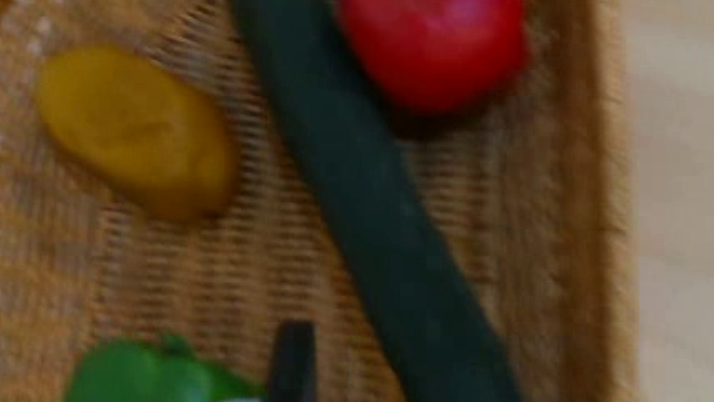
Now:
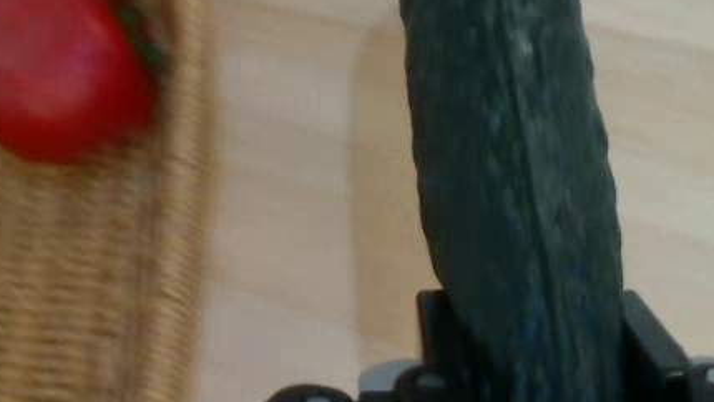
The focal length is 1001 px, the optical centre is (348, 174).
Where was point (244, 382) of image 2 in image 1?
hidden
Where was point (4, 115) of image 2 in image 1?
[402, 57]
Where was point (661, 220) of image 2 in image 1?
out of view
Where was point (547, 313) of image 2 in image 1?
out of view
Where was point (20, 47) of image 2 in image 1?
out of view
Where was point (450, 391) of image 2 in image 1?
on the gripper
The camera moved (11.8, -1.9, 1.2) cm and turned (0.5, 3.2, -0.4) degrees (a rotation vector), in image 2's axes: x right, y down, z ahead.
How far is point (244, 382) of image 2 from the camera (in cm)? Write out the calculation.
Match in image 1: hidden, so can't triangulate
Depth: about 36.6 cm
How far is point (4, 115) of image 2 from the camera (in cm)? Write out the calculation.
Match in image 1: (402, 57)
Lens distortion: small
Without the rotation = (402, 57) rotated by (-0.5, -3.2, 0.4) degrees = (347, 66)
Disparity in x = 347 - 4 = 343 px
Pixels from centre = 347 - 348 = -1 px
Depth = (focal length * move right - pixels from centre * move ahead) / disparity = (1001 * 11.8 - (-1) * 1.2) / 343 = (11811.8 - (-1.2)) / 343 = 11813 / 343 = 34.4 cm
